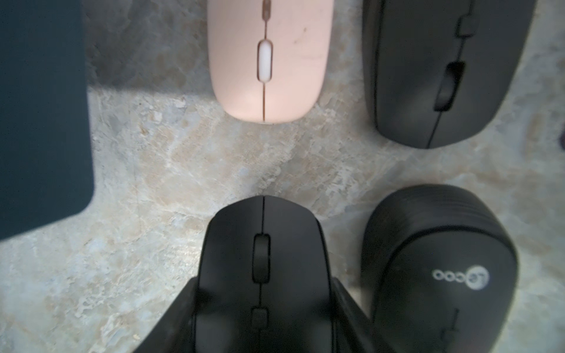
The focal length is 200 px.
How far is the black mouse seen at x=263, y=232 from me, looking through this camera? Reply in plain English. -> Seen from the camera, the black mouse seen at x=263, y=232 lies at a depth of 87 mm.
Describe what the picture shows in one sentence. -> Several computer mice, one pale pink and the others black, sit on a marbled surface, with a dark flat object at the left edge.
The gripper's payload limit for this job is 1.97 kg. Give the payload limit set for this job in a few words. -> 1.97 kg
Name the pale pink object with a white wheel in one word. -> Mouse
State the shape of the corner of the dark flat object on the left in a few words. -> A rounded corner
In three-dimensional space, how far apart are the black mouse seen at x=263, y=232 and the pink mouse seen at x=265, y=61? Reply in plain English. -> The distance of the black mouse seen at x=263, y=232 from the pink mouse seen at x=265, y=61 is about 71 mm.
